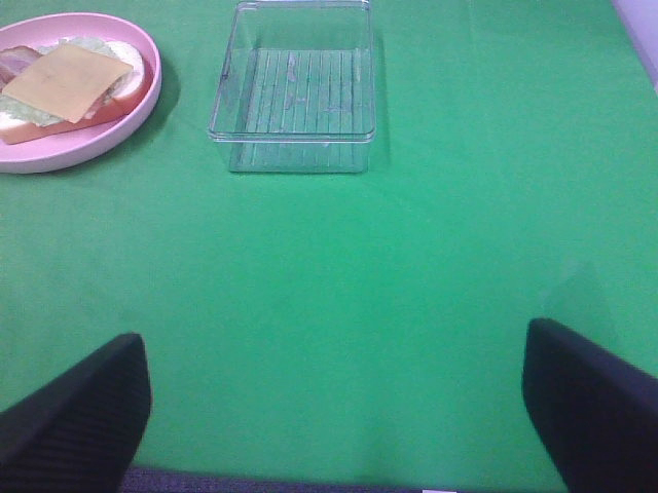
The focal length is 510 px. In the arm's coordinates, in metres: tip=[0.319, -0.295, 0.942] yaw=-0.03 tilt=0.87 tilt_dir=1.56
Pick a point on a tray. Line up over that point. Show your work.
Tray: pixel (293, 92)
Going straight down, the gripper lands at: (327, 454)
Offset right in the picture ≈ -0.032 m
Offset up in the picture ≈ 0.327 m
Picture right, in the arm's axes = (cos(yaw), sin(yaw)) = (cos(-0.03), sin(-0.03)) = (1.000, -0.030)
Picture up, in the arm's axes = (-sin(yaw), cos(yaw)) = (0.030, 1.000)
Move = offset right * picture right + offset up * picture up = -0.032 * (1.000, -0.030) + 0.327 * (0.030, 1.000) = (-0.022, 0.328) m
Goal = tip + move = (0.319, -0.295) + (-0.022, 0.328) = (0.297, 0.033) m
Distance to move = sqrt((-0.022)^2 + 0.328^2) = 0.329 m
Already lined up (within 0.02 m)? 0.329 >= 0.02, so no
